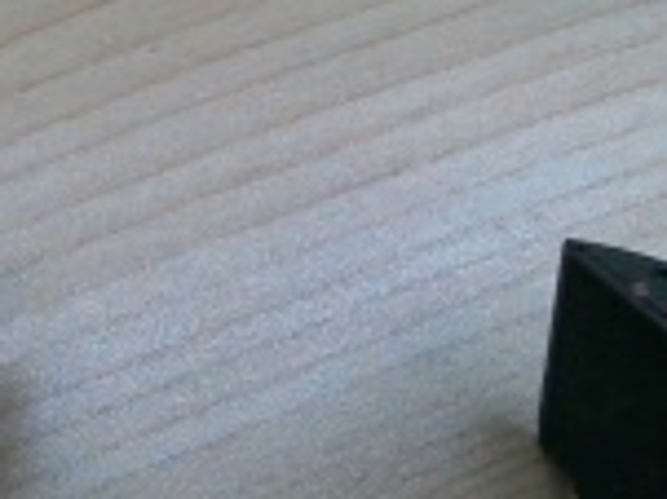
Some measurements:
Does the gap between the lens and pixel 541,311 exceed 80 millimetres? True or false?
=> True.
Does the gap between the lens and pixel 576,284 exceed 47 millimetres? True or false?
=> True.
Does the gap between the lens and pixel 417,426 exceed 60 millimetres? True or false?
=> True.
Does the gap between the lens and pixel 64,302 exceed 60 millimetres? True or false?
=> True.
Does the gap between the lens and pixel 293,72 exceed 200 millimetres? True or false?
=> False.
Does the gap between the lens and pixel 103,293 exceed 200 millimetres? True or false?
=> False.
